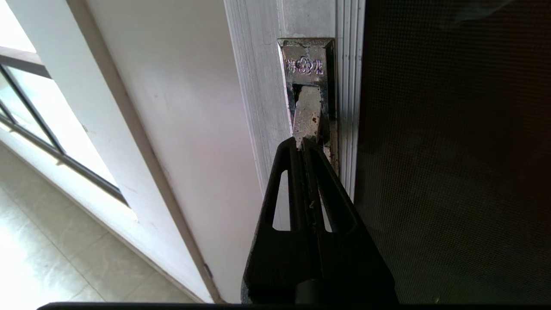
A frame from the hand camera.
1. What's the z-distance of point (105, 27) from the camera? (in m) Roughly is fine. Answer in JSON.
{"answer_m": 0.59}
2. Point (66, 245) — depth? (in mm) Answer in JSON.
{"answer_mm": 1898}
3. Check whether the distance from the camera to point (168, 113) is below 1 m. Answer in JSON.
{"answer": true}
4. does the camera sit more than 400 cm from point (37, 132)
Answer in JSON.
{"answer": false}
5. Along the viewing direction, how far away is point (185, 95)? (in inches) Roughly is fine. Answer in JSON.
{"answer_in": 22}
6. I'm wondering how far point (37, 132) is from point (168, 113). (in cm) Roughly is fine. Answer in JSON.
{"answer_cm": 195}
